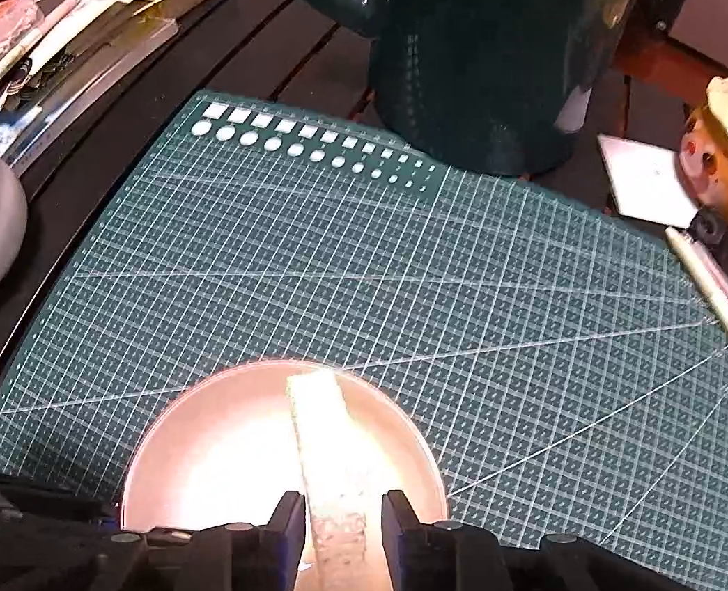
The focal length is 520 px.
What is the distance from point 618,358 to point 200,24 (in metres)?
0.42

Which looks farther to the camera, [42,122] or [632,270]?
[42,122]

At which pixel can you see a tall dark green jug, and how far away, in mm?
(484,22), 233 mm

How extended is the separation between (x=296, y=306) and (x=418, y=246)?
0.07 meters

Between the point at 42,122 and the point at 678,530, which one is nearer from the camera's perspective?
the point at 678,530

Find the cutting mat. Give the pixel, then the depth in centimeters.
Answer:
(484, 314), 26.7 centimeters

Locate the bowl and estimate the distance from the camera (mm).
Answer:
(205, 454), 177 mm

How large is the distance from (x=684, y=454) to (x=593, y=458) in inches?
2.33

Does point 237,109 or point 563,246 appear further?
point 237,109

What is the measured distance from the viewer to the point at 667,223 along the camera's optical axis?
0.991 ft

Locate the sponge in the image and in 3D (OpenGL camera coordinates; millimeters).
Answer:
[331, 454], at (-8, -38, -121)

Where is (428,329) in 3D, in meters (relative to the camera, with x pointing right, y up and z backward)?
(0.033, -0.017, -0.262)

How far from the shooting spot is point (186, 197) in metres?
0.30

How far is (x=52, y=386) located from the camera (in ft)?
0.79

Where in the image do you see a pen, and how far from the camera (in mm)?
(727,314), 263 mm

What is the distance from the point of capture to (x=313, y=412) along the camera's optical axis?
12.8 cm

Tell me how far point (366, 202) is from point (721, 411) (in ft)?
0.79

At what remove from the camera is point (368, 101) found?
0.35m

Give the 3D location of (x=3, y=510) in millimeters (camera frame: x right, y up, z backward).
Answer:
(-100, -55, -107)

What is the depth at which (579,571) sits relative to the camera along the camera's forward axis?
0.07 meters

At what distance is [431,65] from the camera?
0.27m

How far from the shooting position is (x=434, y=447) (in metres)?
0.23
